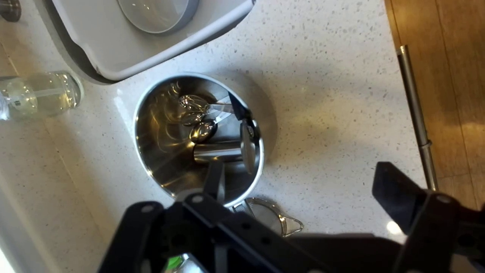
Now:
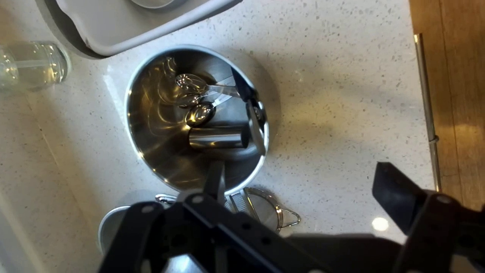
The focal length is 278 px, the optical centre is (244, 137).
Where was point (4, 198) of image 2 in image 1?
[27, 217]
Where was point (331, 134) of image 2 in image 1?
[326, 144]
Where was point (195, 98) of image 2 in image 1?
[198, 116]
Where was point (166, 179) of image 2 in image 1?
[173, 194]
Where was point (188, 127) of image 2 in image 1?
[192, 144]
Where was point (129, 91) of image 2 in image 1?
[136, 118]
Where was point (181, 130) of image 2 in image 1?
[186, 146]
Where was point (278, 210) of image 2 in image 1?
[281, 218]
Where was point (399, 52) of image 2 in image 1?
[383, 65]
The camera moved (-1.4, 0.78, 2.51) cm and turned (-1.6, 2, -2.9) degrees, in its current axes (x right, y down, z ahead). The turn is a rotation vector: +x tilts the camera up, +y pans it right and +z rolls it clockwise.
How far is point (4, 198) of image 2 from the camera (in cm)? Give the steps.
Match in image 1: (27, 217)
Lens distortion: small
Corrected for the turn = (27, 217) rotated by (1.6, -2, 2.9) degrees = (9, 199)
Shift in x = 9 - 4 = 5 px, too small to triangulate
Depth by eye ≈ 45.2 cm
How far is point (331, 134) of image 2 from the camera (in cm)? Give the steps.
Match in image 1: (326, 144)
Lens distortion: small
Corrected for the turn = (326, 144) rotated by (1.6, -2, 2.9) degrees = (315, 140)
Shift in x = 315 - 331 = -16 px
Pixels from centre = 315 - 244 = 71 px
Depth = (focal length * move right - pixels from centre * move ahead) / shift = (278 * (-1.4) - 71 * 2.51) / (-16) = (-389.2 - 178.21) / (-16) = -567.41 / (-16) = 35.5 cm
